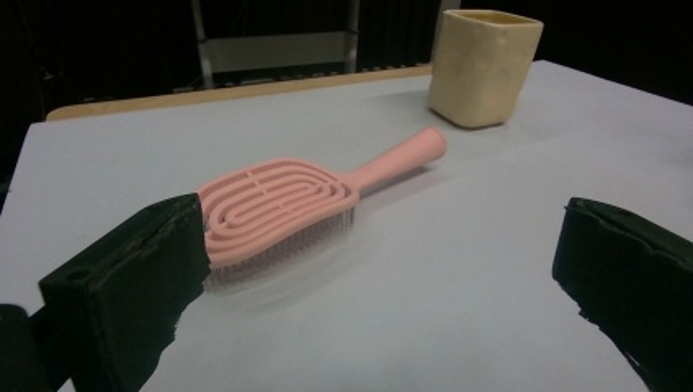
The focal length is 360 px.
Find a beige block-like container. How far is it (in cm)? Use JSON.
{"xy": [487, 44], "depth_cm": 34.5}
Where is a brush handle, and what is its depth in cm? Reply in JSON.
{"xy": [422, 149], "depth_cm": 29.6}
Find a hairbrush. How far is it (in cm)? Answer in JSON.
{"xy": [280, 203], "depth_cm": 21.8}
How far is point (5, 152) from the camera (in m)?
1.132
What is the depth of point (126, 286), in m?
0.061
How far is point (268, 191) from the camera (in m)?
0.229
